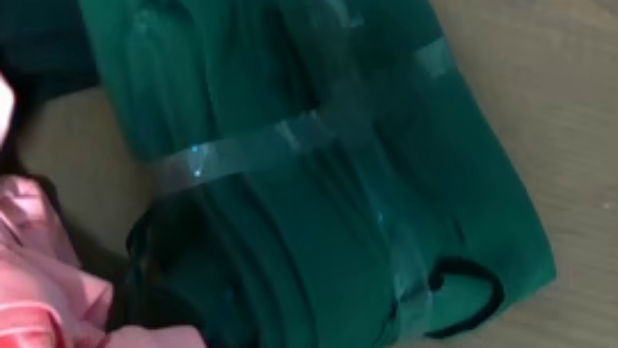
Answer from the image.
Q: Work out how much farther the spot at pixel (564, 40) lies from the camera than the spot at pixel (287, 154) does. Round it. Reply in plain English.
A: About 3 in.
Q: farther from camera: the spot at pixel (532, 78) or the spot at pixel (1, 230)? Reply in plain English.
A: The farther one is the spot at pixel (532, 78).
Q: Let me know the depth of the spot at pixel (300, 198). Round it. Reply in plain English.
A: Approximately 10 in.
